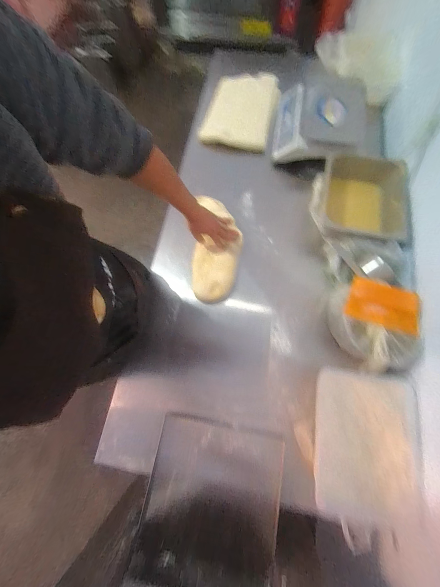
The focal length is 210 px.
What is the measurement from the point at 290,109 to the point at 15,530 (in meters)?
2.72

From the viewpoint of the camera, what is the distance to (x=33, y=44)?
0.726 feet

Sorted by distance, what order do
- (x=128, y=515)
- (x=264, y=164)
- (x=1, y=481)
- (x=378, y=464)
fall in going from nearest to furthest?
(x=378, y=464), (x=128, y=515), (x=264, y=164), (x=1, y=481)

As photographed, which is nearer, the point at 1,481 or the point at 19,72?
the point at 19,72

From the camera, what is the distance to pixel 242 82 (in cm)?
97.7

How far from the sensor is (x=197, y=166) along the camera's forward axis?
0.96 m

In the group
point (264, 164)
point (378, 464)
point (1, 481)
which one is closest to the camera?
point (378, 464)

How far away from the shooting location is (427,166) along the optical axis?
685 mm

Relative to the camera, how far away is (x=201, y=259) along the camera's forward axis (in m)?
0.74

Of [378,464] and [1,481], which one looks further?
[1,481]

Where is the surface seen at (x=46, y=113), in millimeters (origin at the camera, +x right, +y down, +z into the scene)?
(-193, -202, 245)

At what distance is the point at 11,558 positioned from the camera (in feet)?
4.12

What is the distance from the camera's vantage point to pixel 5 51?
19.5 cm

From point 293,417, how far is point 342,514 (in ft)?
0.74

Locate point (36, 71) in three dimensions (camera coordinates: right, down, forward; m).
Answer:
(-0.185, -0.227, 0.223)

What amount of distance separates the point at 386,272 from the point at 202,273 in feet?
1.82

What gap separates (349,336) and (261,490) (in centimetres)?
60.7

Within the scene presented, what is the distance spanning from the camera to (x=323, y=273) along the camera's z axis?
0.70 metres

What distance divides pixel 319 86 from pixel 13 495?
2.79 metres

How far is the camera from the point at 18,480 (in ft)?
4.77

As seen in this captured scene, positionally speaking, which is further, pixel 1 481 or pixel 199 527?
pixel 1 481

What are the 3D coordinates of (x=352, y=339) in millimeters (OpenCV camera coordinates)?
(355, 121, 553)

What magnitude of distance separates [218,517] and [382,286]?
834mm
